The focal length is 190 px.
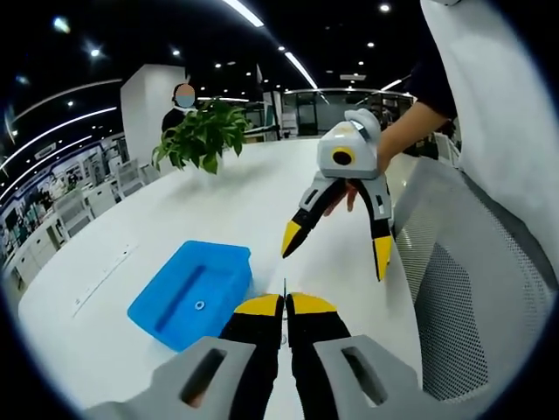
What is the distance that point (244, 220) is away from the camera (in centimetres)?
42.7

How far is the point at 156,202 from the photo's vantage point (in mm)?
611

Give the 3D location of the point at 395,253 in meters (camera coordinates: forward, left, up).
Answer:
(0.269, -0.192, -0.074)

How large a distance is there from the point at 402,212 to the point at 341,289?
0.231 meters

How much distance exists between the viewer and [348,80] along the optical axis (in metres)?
4.411

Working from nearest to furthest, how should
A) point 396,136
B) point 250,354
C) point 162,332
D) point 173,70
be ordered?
point 250,354
point 162,332
point 396,136
point 173,70

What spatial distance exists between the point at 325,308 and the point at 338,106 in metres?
6.184

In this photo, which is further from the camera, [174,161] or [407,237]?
[174,161]

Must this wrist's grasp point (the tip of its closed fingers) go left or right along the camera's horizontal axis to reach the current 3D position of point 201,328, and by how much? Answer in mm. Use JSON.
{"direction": "left", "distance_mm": 108}

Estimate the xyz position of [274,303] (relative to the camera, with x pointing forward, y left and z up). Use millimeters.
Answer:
(98, 5, -54)

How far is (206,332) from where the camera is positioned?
0.140 meters

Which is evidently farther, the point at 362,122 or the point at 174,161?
the point at 174,161

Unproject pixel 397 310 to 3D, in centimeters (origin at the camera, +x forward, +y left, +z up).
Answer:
(17.7, -14.6, -12.7)

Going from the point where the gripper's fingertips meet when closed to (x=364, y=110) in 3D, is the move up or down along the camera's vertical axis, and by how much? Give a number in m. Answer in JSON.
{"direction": "up", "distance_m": 0.182}

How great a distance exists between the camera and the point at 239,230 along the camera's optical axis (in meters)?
0.388

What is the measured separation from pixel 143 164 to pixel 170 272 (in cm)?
290.3

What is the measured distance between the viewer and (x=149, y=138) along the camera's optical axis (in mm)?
2384

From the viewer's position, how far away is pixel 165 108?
248.3cm

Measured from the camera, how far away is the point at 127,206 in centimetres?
64.0

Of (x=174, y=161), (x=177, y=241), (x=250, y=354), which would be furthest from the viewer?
(x=174, y=161)

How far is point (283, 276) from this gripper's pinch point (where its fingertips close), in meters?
0.153

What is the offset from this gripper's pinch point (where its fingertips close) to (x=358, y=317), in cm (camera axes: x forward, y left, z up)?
(6.8, -8.8, -7.1)

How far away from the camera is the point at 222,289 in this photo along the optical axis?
24.5 cm

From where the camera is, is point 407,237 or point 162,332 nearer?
point 162,332

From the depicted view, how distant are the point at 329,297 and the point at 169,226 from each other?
17.21 inches

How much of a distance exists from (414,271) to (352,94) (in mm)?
6182

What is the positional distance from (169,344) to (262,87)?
228.2 centimetres
